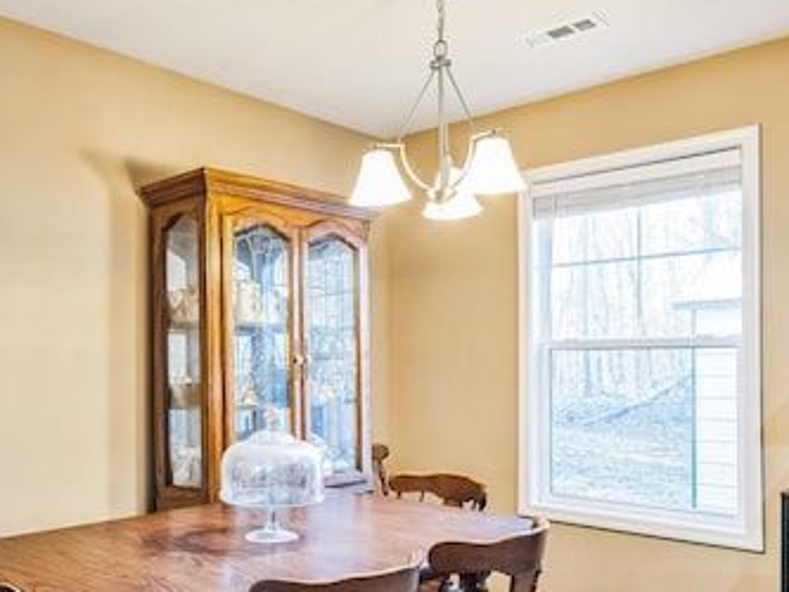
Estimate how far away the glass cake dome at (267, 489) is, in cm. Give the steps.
Edges: (272, 429), (272, 544)
Real size ≈ 31.8 cm
Size in pixels = 544 − 429 = 115 px
Focal length ≈ 800 px
Distance from the camera = focal length × real size ÷ size in pixels = 800 × 31.8 ÷ 115 = 221.2 cm
